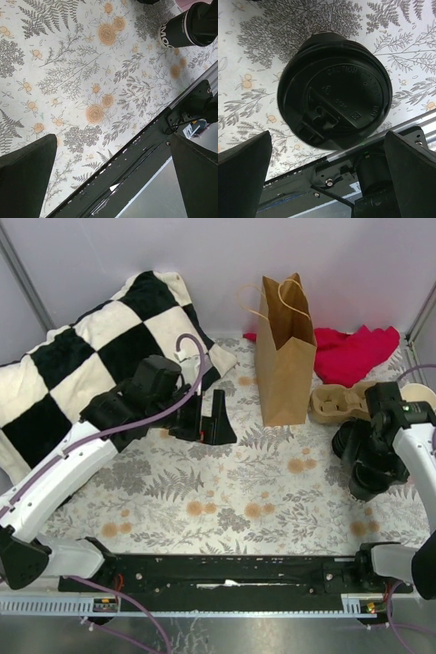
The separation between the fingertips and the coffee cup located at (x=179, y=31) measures 356 mm.
